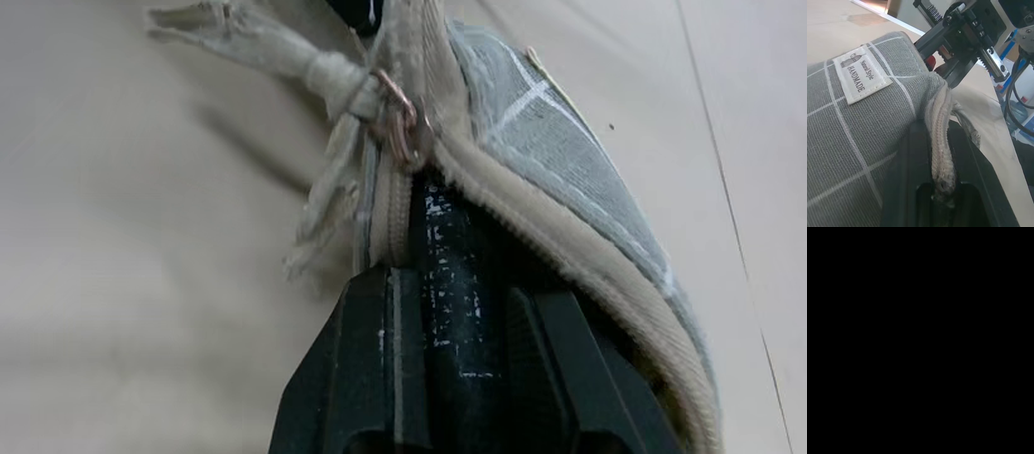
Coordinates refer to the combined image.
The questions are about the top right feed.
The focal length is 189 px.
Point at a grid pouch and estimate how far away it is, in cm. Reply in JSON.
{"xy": [824, 138], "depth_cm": 8.8}
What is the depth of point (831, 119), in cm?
9.2
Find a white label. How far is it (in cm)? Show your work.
Location: (861, 72)
Edges: (841, 82), (878, 63)
Size in pixels = sqrt((878 - 841)^2 + (82 - 63)^2) = 42 px
True size ≈ 2.5 cm
Distance from the camera = focal length * true size / size in pixels = 189 * 2.5 / 42 = 11.2 cm
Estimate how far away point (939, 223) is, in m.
0.06
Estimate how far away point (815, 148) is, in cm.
8.7
